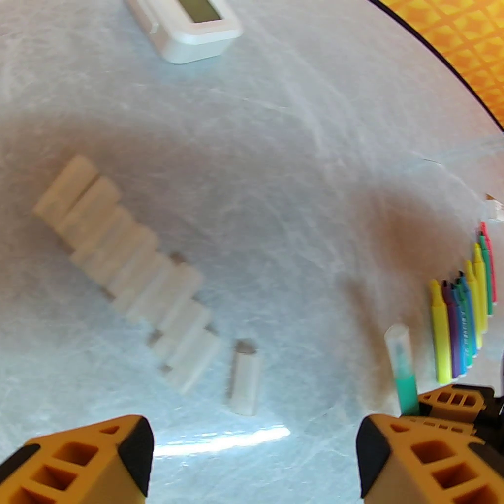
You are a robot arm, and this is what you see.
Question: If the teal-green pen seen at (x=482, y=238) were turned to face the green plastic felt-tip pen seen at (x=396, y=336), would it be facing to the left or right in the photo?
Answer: Left.

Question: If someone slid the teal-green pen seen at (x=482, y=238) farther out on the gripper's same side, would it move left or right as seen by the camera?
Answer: Right.

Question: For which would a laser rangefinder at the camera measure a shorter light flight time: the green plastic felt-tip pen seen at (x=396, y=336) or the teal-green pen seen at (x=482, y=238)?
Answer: The green plastic felt-tip pen.

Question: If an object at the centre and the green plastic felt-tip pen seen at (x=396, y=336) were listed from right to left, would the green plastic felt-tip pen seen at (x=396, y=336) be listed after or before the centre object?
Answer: Before.

